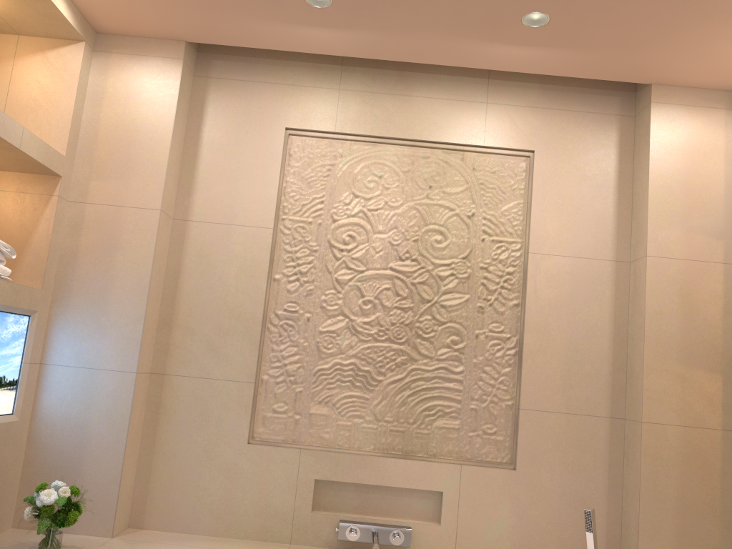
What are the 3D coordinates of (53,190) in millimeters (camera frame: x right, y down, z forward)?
(-1203, -323, 2438)

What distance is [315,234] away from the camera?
2675 millimetres

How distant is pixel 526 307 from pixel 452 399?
484 millimetres

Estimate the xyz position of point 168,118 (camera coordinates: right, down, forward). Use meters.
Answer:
(-0.80, -0.63, 2.56)

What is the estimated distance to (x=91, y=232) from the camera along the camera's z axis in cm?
249

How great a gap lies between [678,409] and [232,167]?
2.02 meters

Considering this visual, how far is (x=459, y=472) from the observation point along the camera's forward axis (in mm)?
2504

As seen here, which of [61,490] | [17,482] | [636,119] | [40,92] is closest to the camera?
[61,490]

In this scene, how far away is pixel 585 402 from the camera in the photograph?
2.55 m

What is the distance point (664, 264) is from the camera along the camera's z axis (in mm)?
2481

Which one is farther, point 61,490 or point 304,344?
point 304,344

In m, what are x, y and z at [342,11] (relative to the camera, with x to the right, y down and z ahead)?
(-0.09, -0.95, 2.29)

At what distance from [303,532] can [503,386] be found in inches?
38.6

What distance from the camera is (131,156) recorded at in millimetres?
2540

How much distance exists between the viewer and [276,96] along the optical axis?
8.99 ft

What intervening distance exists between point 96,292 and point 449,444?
1510 mm

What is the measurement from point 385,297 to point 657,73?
1.40m

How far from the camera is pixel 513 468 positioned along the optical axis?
2521 mm

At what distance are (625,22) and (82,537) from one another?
8.69ft

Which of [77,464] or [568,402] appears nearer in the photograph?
[77,464]

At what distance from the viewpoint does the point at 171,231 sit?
2.65 m

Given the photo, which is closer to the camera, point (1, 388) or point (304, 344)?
point (1, 388)

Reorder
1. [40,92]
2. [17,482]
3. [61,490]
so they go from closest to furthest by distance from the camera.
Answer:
1. [61,490]
2. [17,482]
3. [40,92]
